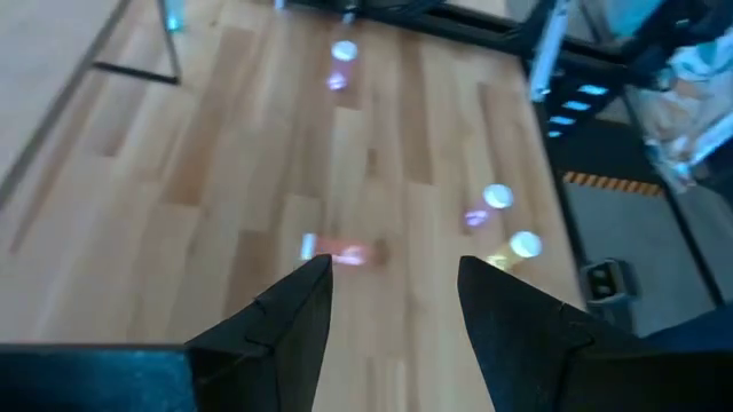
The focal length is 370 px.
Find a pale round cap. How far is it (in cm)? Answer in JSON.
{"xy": [525, 244], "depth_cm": 38.5}
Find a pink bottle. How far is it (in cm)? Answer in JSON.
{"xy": [345, 50], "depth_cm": 45.8}
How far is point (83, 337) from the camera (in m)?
0.303
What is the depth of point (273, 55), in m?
0.508
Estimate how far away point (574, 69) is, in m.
0.666
